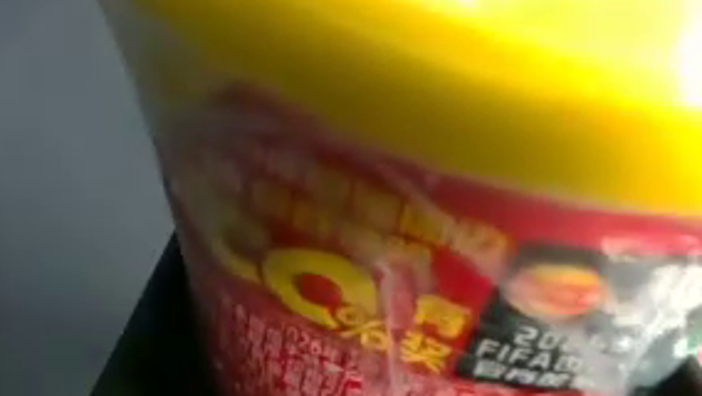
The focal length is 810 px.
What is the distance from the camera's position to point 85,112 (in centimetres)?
28.0

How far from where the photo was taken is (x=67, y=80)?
287 millimetres

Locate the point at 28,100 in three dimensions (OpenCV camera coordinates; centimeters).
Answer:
(-11.2, -3.3, 27.9)

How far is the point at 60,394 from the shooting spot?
8.98 inches

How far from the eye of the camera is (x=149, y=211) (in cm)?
26.4

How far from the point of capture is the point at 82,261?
0.25 metres

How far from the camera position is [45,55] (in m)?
0.29

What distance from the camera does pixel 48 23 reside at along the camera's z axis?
0.30 meters

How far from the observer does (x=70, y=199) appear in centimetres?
26.1

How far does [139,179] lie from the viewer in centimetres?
27.0
